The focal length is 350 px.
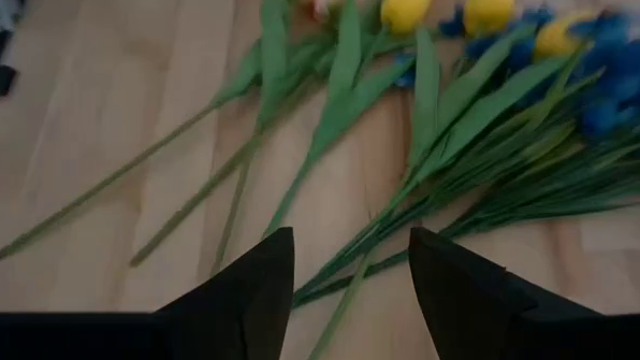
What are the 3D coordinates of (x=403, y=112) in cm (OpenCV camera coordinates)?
(5.7, -4.6, 23.9)

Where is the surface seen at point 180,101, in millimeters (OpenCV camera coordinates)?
(-103, -58, 259)

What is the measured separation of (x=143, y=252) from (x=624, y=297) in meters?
0.28

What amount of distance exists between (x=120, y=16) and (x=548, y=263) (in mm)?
368

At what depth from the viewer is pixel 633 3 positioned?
0.25 m

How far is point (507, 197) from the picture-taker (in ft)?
0.67

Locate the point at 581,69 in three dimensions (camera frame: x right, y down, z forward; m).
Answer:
(0.152, -0.064, 0.200)

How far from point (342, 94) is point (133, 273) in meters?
0.18

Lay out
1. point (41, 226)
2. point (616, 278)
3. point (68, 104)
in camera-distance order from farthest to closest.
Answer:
1. point (68, 104)
2. point (41, 226)
3. point (616, 278)

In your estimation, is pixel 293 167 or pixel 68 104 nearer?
pixel 293 167

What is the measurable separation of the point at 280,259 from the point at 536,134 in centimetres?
19.4

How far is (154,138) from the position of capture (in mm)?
250

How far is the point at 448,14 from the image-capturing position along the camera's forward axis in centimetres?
26.6

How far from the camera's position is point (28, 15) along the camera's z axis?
30.7cm

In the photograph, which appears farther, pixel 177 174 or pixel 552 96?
pixel 177 174

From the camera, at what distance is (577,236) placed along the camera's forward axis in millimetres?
200

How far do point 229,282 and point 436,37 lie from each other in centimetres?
25.1

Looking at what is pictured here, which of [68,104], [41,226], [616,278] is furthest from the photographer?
[68,104]

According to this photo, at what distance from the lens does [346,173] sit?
0.744 ft

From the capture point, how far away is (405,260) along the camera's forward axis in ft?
0.67

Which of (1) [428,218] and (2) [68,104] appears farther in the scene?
(2) [68,104]

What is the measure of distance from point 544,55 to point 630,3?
0.12 metres

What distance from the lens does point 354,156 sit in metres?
0.23
